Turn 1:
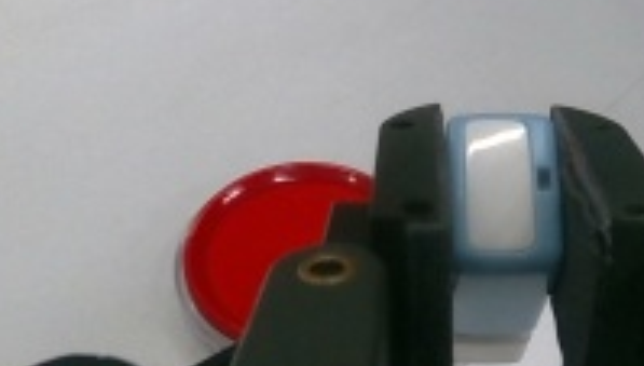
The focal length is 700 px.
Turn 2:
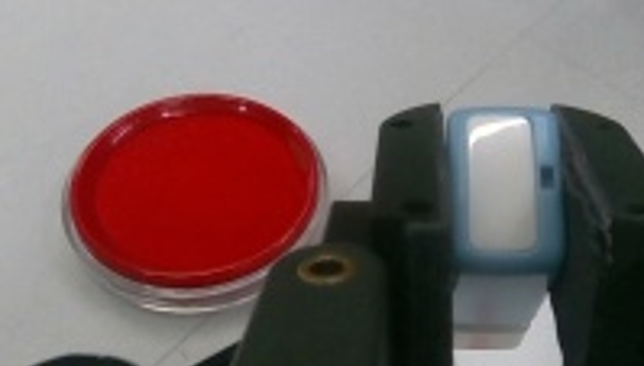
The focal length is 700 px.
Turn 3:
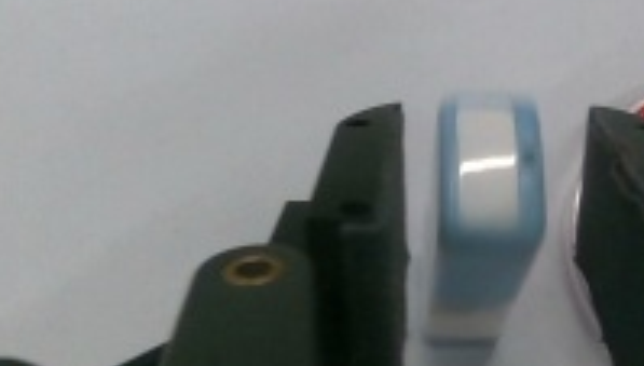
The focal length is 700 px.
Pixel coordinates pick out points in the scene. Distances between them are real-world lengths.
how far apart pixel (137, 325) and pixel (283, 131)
0.05 m
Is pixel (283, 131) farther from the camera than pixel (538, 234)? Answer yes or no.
yes
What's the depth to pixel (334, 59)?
0.18 m
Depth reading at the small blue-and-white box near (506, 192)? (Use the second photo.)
0.10 m
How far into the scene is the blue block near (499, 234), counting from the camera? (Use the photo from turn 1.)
0.09 m
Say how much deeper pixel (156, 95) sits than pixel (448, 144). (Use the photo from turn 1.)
0.20 m
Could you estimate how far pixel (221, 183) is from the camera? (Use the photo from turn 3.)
0.16 m
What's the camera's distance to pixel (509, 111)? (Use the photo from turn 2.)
0.10 m
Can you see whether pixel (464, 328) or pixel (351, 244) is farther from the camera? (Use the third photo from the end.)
pixel (464, 328)
